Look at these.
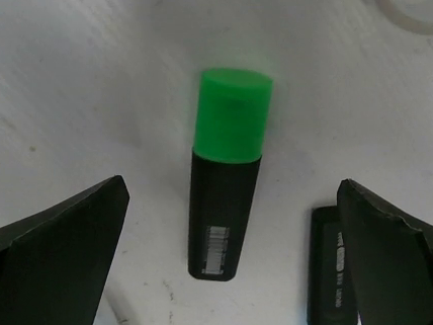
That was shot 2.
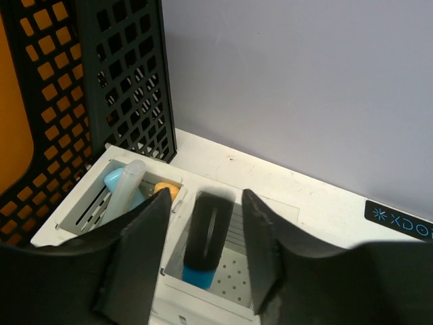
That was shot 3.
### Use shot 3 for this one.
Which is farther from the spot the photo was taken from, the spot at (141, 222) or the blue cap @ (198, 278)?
the blue cap @ (198, 278)

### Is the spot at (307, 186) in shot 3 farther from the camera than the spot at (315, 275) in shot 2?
yes

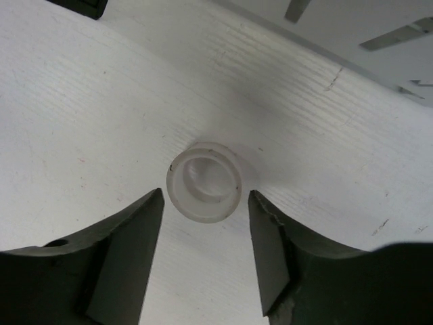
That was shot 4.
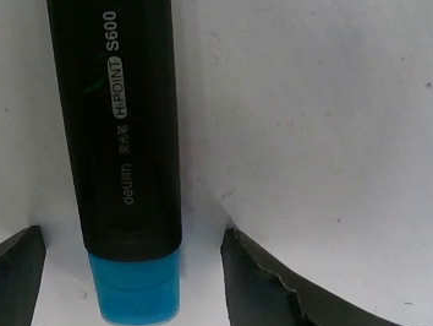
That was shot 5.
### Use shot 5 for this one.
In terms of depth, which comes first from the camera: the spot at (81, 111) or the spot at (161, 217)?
the spot at (81, 111)

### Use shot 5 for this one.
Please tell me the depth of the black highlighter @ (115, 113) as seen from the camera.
10.2 centimetres

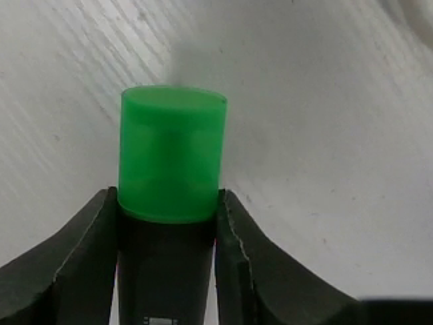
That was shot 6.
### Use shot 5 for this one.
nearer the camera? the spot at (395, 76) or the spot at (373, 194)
the spot at (395, 76)

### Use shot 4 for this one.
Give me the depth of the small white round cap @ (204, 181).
18.7 centimetres

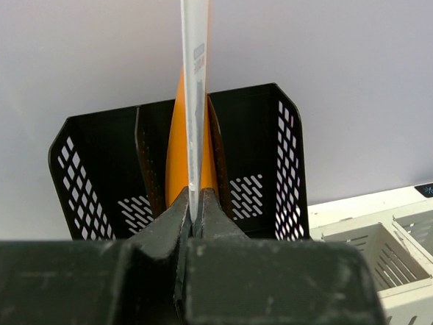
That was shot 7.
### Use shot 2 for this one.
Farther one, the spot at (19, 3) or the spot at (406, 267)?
the spot at (19, 3)

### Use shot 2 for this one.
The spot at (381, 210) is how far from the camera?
10.4 centimetres

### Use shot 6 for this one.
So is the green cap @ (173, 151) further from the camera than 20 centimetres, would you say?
no

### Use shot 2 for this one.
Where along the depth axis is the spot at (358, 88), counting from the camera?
14.9 centimetres

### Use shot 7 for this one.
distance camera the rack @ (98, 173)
36.0 centimetres

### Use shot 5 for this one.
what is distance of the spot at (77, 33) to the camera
9.1 centimetres

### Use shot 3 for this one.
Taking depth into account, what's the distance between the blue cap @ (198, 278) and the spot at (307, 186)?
25.5 centimetres

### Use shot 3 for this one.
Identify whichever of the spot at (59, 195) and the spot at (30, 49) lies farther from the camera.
the spot at (59, 195)

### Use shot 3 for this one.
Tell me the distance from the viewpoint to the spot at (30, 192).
29.7 centimetres

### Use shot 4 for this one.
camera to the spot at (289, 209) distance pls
18.3 centimetres

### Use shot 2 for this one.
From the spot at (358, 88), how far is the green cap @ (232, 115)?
5.1 centimetres

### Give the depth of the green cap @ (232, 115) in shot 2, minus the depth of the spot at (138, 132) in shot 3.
-16.3 centimetres

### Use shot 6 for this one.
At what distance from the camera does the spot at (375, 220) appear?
16.9 centimetres

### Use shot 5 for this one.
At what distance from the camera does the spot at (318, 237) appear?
15.3 centimetres

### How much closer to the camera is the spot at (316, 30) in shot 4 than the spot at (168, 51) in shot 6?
4.0 centimetres

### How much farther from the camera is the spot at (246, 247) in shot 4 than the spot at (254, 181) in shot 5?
6.2 centimetres

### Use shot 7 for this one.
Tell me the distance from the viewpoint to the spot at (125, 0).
31.9 centimetres

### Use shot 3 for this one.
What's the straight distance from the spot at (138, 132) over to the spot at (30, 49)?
12.3 centimetres

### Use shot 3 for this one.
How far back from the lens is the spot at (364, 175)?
36.9 centimetres

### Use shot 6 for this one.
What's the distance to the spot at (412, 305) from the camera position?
3.5 centimetres

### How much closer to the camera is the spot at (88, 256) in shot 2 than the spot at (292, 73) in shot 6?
3.4 centimetres

